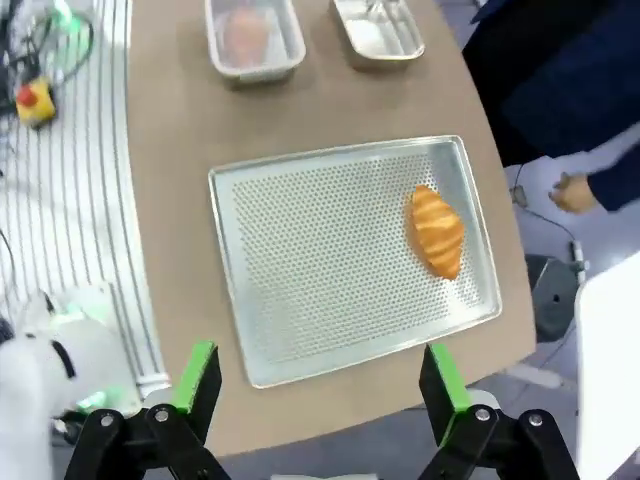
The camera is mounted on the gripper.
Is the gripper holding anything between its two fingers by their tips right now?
No, it's not gripping anything.
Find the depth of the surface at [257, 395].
0.467 m
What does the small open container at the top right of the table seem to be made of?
Shiny metal
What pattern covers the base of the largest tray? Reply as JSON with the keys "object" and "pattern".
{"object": "largest tray", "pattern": "rows of small holes or dots"}
